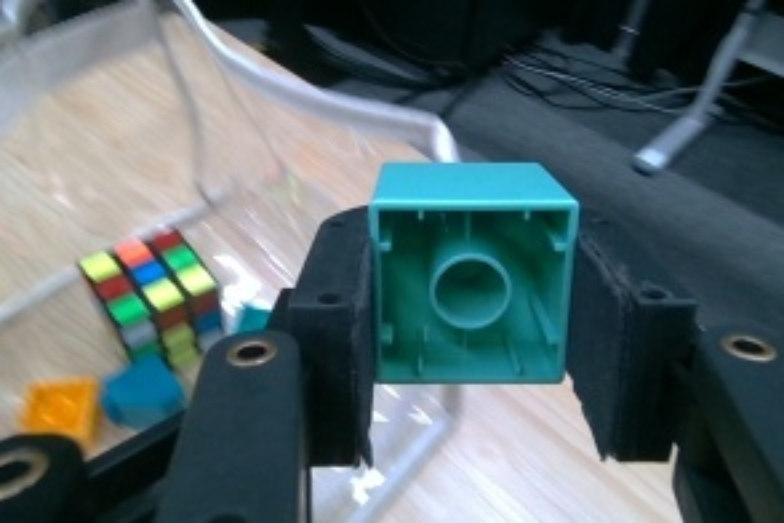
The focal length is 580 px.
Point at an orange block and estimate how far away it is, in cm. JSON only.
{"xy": [62, 401], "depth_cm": 29.6}
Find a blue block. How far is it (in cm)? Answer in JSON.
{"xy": [142, 396], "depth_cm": 29.3}
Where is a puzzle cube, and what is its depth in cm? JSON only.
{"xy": [150, 278], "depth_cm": 31.4}
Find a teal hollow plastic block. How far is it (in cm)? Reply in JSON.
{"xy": [476, 222], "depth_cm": 9.5}
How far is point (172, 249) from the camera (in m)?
0.33
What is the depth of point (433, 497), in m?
0.31
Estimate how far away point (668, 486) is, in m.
0.33
